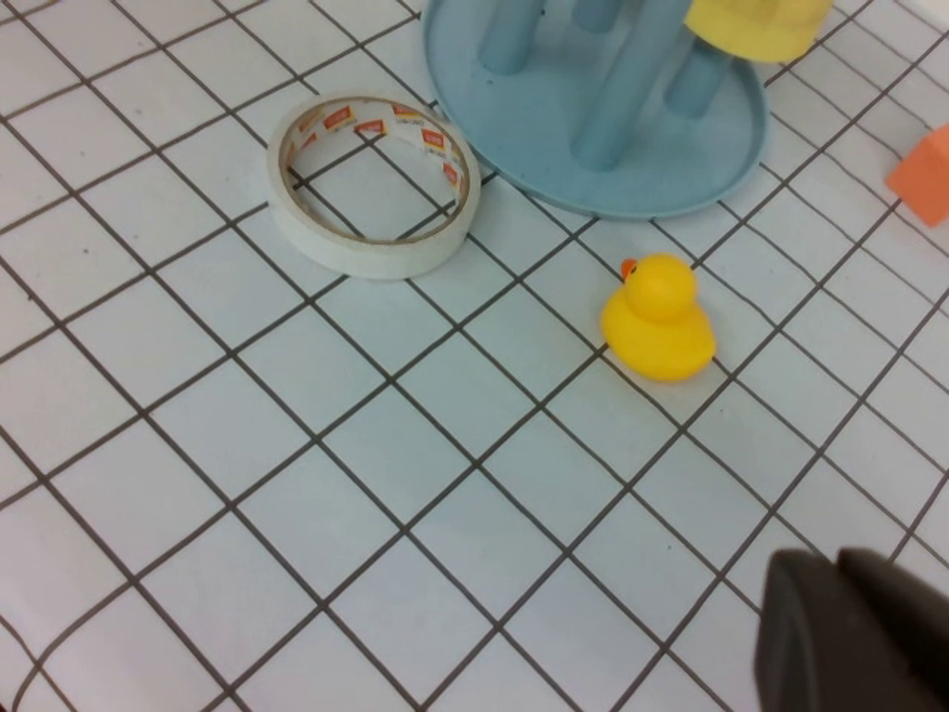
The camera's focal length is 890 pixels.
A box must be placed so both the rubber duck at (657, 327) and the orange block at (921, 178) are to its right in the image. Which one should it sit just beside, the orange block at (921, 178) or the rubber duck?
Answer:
the rubber duck
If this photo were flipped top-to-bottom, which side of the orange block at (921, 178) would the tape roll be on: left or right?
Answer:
left
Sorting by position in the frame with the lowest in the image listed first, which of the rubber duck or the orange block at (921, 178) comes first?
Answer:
the rubber duck
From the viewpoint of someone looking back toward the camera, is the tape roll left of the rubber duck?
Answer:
no
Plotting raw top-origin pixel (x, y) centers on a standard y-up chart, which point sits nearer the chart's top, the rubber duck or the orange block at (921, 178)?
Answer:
the rubber duck
